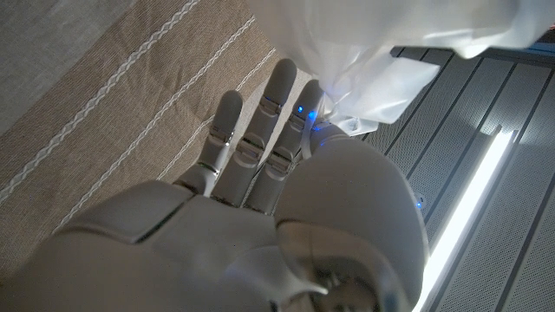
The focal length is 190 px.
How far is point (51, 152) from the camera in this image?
37.9 centimetres

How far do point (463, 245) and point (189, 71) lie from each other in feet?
4.897

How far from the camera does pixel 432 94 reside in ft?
5.257

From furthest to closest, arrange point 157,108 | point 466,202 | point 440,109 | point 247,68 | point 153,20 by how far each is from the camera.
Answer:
1. point 440,109
2. point 466,202
3. point 247,68
4. point 157,108
5. point 153,20

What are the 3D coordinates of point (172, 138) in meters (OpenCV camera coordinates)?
(-0.302, -0.063, 0.535)

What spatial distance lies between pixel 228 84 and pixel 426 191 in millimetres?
1394

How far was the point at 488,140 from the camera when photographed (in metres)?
1.316

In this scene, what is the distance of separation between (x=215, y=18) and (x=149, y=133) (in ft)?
1.018

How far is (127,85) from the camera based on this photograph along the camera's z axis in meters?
0.418

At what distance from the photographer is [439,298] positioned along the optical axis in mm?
995

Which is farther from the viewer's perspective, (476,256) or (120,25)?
(476,256)

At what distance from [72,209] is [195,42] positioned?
1.505 ft

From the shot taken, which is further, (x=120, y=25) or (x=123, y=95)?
(x=123, y=95)

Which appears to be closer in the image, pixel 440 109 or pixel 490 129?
pixel 490 129

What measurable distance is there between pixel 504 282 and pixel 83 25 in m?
1.743

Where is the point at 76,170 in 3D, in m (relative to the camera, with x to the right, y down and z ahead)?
(-0.444, 0.015, 0.419)

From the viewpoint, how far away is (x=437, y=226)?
1.185m

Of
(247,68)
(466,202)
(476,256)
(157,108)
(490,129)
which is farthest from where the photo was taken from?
(490,129)

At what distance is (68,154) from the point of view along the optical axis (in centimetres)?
39.8

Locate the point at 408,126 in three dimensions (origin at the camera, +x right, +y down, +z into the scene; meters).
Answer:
(1.015, -0.272, 1.540)

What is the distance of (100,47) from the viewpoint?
365 millimetres

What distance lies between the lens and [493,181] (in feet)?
3.758

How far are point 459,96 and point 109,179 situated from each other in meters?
2.173
